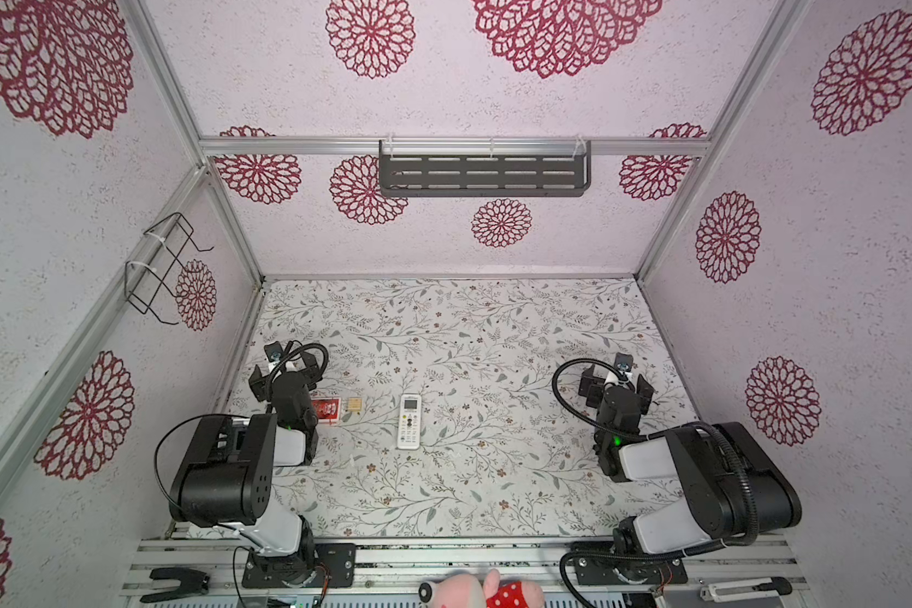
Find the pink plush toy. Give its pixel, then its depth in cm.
(456, 590), 67.4 cm
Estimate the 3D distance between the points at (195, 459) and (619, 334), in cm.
101.5
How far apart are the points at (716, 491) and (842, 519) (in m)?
0.445
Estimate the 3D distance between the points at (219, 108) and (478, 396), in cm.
87.3
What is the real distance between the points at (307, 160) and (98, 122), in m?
0.404
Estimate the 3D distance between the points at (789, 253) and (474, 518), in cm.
79.9
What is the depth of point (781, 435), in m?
0.793
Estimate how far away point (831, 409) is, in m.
0.699
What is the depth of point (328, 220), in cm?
112.6
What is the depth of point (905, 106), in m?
0.587
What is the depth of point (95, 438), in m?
0.681
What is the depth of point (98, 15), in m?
0.684
